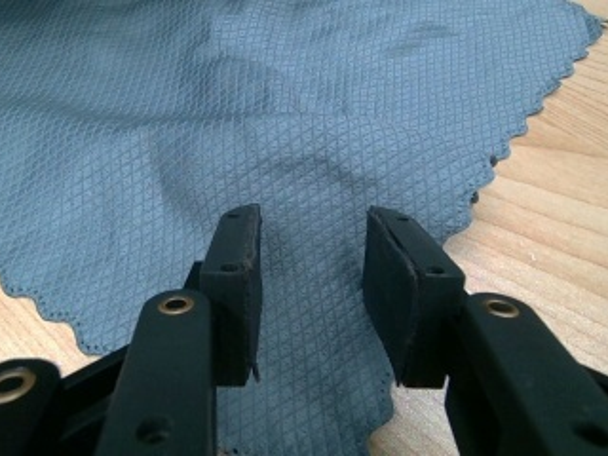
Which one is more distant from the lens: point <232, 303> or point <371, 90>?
point <371, 90>
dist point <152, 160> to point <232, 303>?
about 5.6 cm
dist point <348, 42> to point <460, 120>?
about 5.5 cm
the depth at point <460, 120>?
about 14.6 cm
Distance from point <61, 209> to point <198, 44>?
about 8.4 cm
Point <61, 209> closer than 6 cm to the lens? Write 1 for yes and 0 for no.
0
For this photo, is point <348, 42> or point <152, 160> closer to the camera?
point <152, 160>
